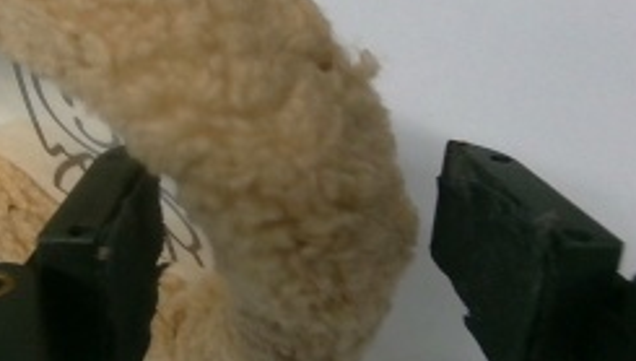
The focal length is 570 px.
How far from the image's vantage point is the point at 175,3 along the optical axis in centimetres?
6.9

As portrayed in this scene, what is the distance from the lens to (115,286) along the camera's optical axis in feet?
0.232

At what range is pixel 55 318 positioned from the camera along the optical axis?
0.228 feet

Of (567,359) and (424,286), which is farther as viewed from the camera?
(424,286)

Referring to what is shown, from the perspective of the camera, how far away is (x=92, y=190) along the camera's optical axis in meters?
0.079

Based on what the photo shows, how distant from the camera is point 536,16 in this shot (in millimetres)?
217

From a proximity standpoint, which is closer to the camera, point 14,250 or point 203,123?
point 203,123

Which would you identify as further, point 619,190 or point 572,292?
point 619,190

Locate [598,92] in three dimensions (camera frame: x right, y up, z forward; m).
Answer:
(0.093, 0.030, 0.202)

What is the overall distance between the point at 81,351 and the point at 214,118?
1.38 inches

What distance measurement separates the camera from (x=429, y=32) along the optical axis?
21.5 centimetres

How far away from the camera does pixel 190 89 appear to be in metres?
0.070

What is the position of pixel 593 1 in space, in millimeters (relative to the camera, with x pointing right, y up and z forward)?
(101, 67, 220)

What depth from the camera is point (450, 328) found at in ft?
0.546

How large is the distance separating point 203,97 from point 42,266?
2.9 cm

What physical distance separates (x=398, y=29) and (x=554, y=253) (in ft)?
0.515

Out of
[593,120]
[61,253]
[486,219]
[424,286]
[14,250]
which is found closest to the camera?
[61,253]

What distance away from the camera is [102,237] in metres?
0.069

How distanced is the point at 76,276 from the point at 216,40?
0.114 feet

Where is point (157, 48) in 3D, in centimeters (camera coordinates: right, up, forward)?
(-2.0, 1.7, 6.9)

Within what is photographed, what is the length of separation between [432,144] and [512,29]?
58 millimetres

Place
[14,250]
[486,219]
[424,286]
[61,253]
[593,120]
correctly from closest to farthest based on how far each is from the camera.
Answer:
[61,253], [486,219], [14,250], [424,286], [593,120]

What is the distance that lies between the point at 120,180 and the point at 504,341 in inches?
2.33
